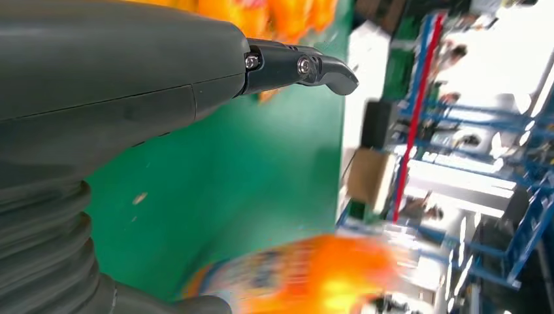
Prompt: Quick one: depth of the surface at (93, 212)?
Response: Around 28.1 centimetres

